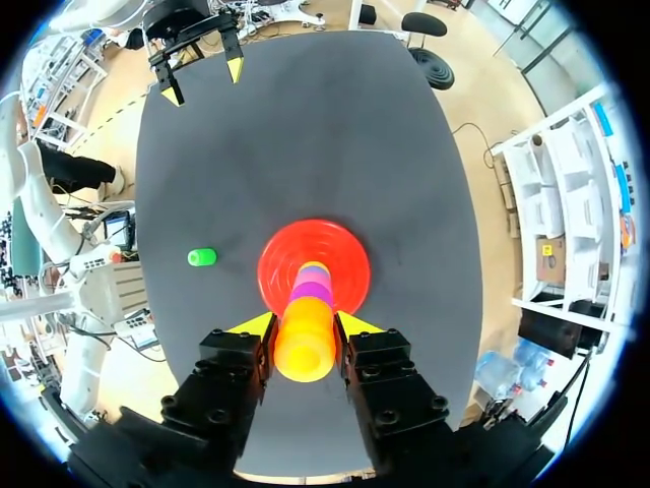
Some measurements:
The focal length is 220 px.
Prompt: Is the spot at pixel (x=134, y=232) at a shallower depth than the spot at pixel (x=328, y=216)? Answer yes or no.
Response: No.

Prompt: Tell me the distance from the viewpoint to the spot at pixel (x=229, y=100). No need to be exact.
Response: 0.34 m.

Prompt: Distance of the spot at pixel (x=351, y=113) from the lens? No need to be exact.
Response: 0.33 m.

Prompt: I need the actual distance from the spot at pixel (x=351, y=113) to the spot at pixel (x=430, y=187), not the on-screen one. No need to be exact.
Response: 0.19 m.

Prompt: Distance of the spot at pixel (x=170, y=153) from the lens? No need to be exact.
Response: 0.34 m.

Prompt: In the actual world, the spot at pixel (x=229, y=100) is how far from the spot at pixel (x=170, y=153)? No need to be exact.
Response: 0.16 m.

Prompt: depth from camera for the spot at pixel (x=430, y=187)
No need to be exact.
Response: 0.33 m.

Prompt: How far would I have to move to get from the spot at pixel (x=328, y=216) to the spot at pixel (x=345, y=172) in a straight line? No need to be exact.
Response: 0.08 m.

